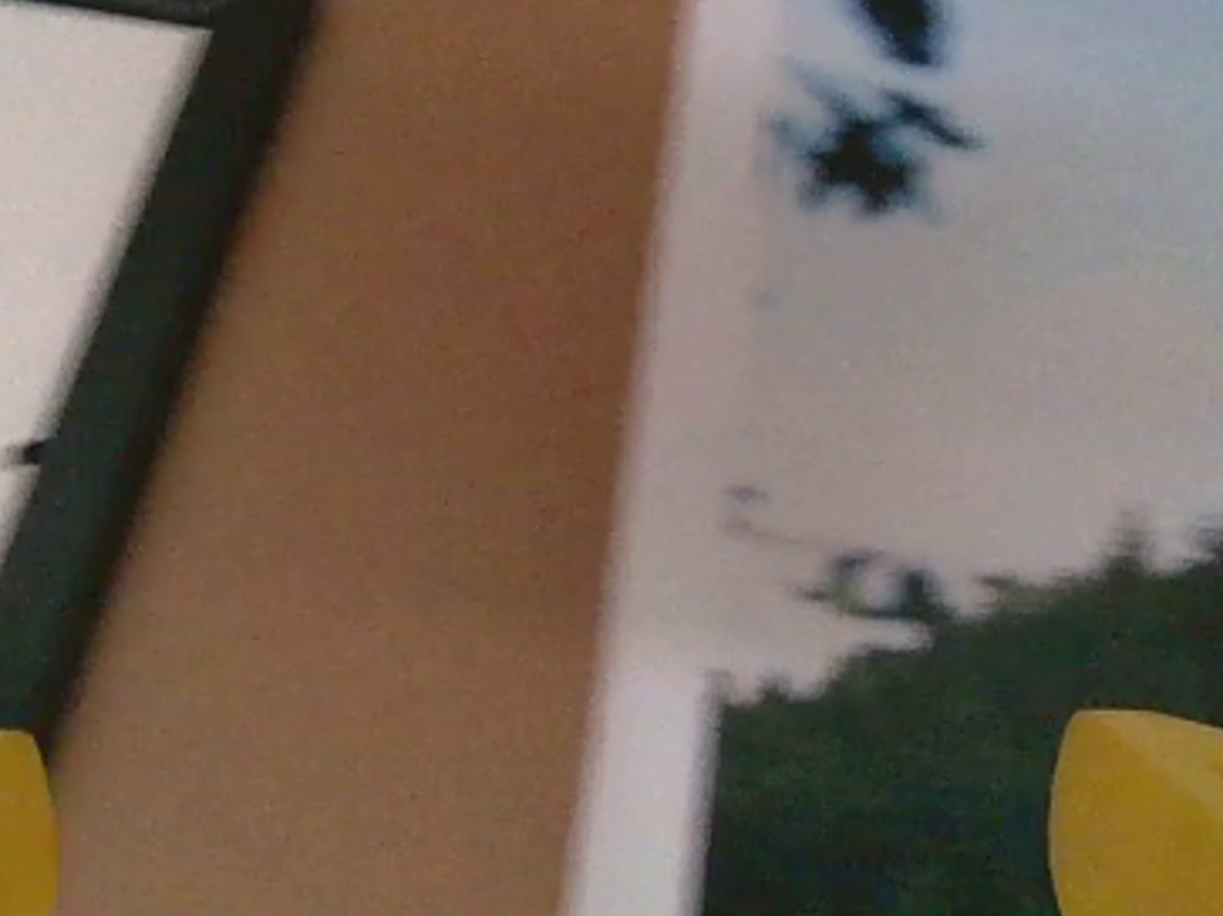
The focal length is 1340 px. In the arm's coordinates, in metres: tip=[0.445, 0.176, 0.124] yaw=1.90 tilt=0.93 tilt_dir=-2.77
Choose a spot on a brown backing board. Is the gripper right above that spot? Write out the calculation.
Brown backing board: pixel (328, 735)
Where the gripper would land: (598, 886)
Error right in the picture ≈ -0.040 m
Error up in the picture ≈ 0.022 m
Picture right, in the arm's axes = (cos(yaw), sin(yaw)) = (cos(1.90), sin(1.90)) = (-0.323, 0.946)
Picture up, in the arm's axes = (-sin(yaw), cos(yaw)) = (-0.946, -0.323)
Move = error right × picture right + error up × picture up = -0.040 × (-0.323, 0.946) + 0.022 × (-0.946, -0.323) = (-0.008, -0.045) m
New position = tip + move = (0.445, 0.176) + (-0.008, -0.045) = (0.437, 0.131) m
Length of the move = √((-0.008)² + (-0.045)²) = 0.046 m
Lined up (within 0.02 m)? 0.046 ≥ 0.02, so no
